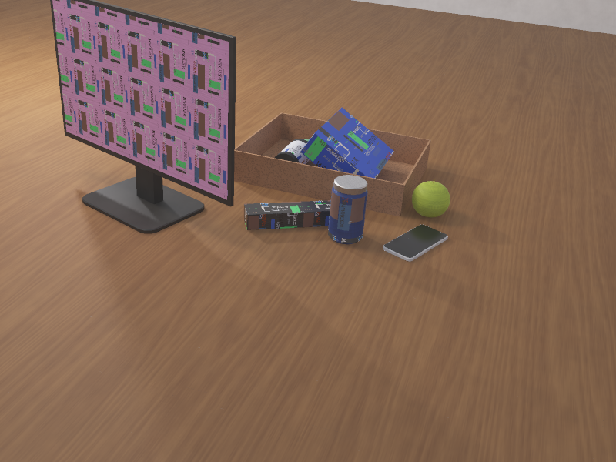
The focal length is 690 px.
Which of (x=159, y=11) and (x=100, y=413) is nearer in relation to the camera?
(x=100, y=413)

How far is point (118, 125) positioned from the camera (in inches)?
55.04

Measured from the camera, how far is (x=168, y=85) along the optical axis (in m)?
1.264

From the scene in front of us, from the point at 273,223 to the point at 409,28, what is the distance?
213.0 centimetres

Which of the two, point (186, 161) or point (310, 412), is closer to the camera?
point (310, 412)

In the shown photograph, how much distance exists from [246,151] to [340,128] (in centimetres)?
22.9

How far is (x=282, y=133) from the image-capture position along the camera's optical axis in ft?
5.985

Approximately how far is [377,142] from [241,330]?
72.4 centimetres

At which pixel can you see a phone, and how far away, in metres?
(415, 242), 1.365 metres

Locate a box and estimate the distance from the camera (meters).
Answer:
(347,147), 1.542 meters

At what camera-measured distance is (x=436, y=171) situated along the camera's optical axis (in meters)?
1.717

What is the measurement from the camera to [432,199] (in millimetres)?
1440

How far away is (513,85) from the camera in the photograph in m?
2.460

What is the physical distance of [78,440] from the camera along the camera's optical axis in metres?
0.868

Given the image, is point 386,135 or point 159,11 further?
point 159,11

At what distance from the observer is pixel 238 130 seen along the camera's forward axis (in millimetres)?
1878

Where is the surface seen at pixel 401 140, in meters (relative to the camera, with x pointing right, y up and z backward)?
(0.235, 0.227, -1.719)

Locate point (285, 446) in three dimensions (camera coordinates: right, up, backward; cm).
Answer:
(-2.9, -27.7, -88.2)

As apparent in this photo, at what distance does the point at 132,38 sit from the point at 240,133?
23.76 inches
